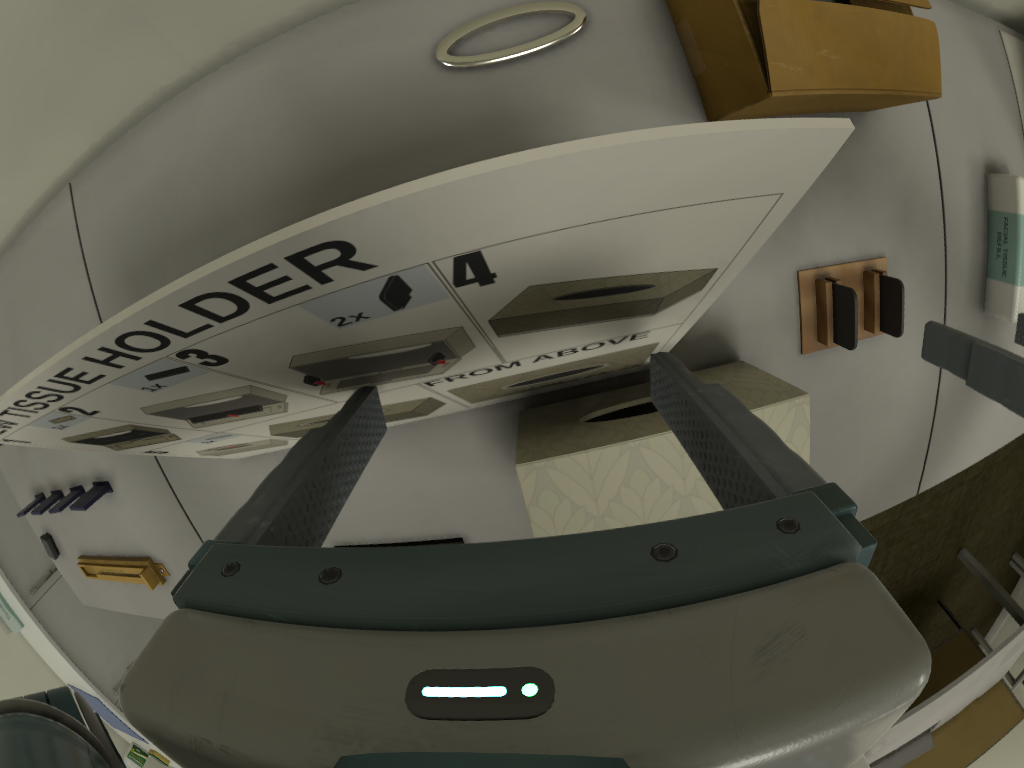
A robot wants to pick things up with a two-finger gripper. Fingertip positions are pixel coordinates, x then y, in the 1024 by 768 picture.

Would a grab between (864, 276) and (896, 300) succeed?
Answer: Yes

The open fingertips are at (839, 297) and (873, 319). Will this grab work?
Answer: No

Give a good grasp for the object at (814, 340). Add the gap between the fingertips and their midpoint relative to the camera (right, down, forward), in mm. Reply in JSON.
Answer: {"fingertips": [[871, 342], [877, 251]], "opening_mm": 87, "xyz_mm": [340, -81, 318]}

